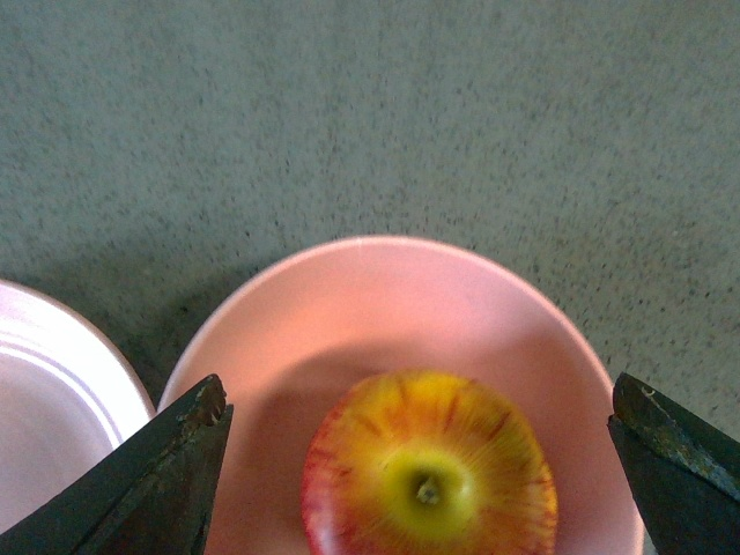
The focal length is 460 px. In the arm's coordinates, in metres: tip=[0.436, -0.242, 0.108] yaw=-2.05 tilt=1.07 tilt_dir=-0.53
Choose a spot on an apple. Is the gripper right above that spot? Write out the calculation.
Apple: at (430, 479)
Spot straight below the gripper: (394, 408)
Gap right in the image ~ 0.009 m
Gap up in the image ~ -0.017 m
Image right, in the arm's axes = (cos(yaw), sin(yaw)) = (cos(-2.05), sin(-2.05)) = (-0.461, -0.887)
Image up, in the arm's axes = (-sin(yaw), cos(yaw)) = (0.887, -0.461)
Move = gap right * image right + gap up * image up = 0.009 * (-0.461, -0.887) + (-0.017) * (0.887, -0.461) = (-0.019, 0.000) m
Goal = tip + move = (0.436, -0.242) + (-0.019, 0.000) = (0.417, -0.242) m
Length of the move = sqrt((-0.019)**2 + 0.000**2) = 0.019 m
Lined up (within 0.02 m)? 0.019 < 0.02, so yes
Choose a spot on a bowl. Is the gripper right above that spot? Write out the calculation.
Bowl: at (382, 290)
Spot straight below the gripper: (394, 408)
Gap right in the image ~ 0.000 m
Gap up in the image ~ 0.047 m
Image right, in the arm's axes = (cos(yaw), sin(yaw)) = (cos(-2.05), sin(-2.05)) = (-0.461, -0.887)
Image up, in the arm's axes = (-sin(yaw), cos(yaw)) = (0.887, -0.461)
Move = gap right * image right + gap up * image up = 0.000 * (-0.461, -0.887) + 0.047 * (0.887, -0.461) = (0.042, -0.022) m
Goal = tip + move = (0.436, -0.242) + (0.042, -0.022) = (0.478, -0.264) m
Length of the move = sqrt(0.042**2 + (-0.022)**2) = 0.047 m
Lined up (within 0.02 m)? 0.047 >= 0.02, so no
